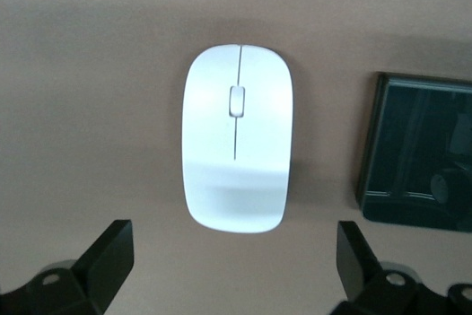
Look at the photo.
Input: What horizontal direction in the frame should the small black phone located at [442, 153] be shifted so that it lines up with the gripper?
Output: left
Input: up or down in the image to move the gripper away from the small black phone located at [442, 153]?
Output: down
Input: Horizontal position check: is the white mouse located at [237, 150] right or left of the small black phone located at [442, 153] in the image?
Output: left
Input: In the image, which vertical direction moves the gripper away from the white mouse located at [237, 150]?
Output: down
